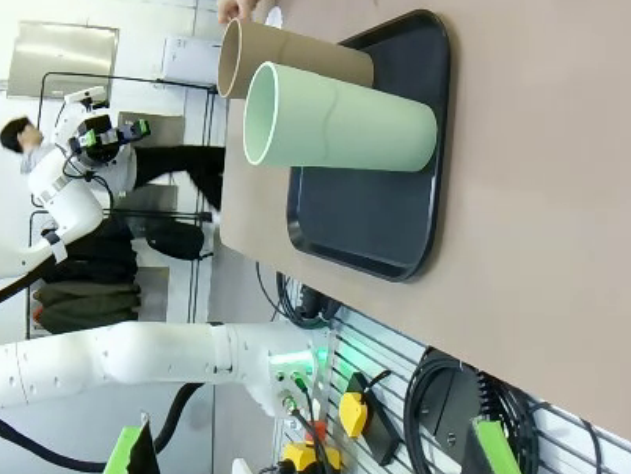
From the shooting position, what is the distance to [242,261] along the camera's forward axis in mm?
3853

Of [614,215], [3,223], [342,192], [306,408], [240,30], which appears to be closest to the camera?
[614,215]

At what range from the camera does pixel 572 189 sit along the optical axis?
36.1 cm

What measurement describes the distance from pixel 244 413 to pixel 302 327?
305.3 centimetres

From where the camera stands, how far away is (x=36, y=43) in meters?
3.838

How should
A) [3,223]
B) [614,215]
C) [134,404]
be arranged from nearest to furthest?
[614,215] < [3,223] < [134,404]

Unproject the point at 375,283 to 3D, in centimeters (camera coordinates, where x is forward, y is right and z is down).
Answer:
(59.4, 6.4, 4.8)

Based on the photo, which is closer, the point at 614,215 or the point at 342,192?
the point at 614,215

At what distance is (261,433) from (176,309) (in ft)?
4.531

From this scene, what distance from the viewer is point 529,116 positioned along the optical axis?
0.402m

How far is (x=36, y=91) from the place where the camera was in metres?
3.867

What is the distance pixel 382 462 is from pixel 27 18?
431.1 centimetres

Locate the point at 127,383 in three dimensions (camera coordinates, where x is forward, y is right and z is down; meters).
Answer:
(0.904, -0.317, 0.246)

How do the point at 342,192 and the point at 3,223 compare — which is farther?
the point at 3,223

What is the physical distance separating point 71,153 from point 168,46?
3.530 metres

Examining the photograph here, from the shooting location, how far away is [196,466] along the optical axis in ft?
14.269

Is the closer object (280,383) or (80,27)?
(280,383)

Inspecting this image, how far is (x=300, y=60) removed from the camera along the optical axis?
572mm

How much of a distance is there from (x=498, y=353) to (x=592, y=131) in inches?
7.13

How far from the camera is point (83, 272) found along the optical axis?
12.631ft

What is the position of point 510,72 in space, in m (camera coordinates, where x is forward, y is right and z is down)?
(0.419, 0.154, -0.130)

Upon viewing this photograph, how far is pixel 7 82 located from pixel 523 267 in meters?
4.352

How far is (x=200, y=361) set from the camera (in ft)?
3.129
